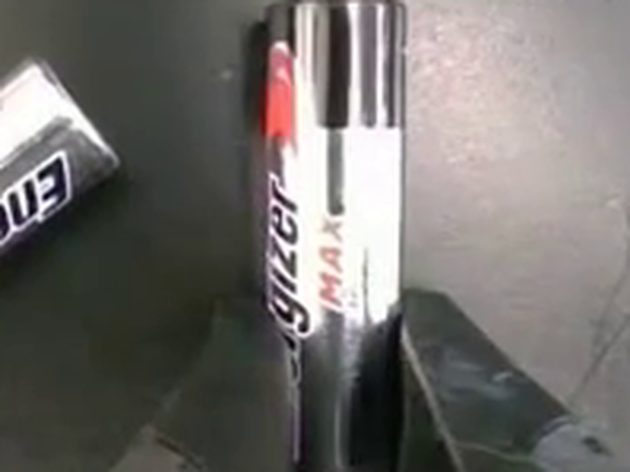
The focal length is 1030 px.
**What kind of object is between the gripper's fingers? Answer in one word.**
Battery

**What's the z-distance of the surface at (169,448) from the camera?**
2.9 inches

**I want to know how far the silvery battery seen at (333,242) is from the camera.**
3.9 inches

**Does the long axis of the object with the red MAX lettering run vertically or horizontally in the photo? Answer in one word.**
Vertically

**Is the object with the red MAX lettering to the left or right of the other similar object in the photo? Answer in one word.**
Right

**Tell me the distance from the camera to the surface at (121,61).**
4.1 inches

